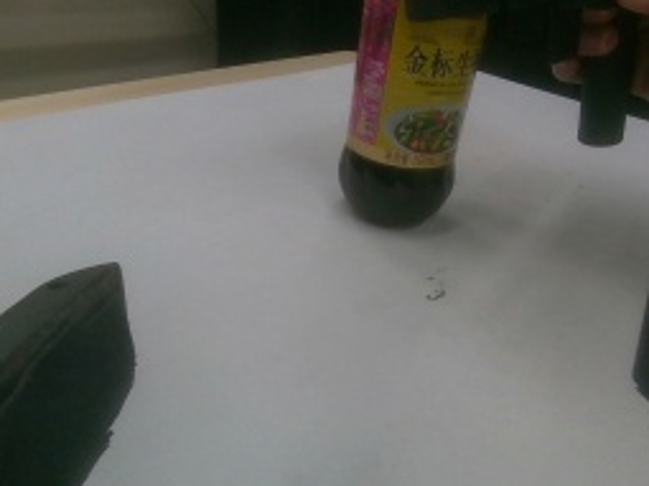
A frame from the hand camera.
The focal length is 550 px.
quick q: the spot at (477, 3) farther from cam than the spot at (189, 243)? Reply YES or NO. NO
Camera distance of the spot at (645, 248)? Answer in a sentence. It's roughly 33.0 centimeters from the lens.
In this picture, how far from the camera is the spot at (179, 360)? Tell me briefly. Around 21.0 centimeters.
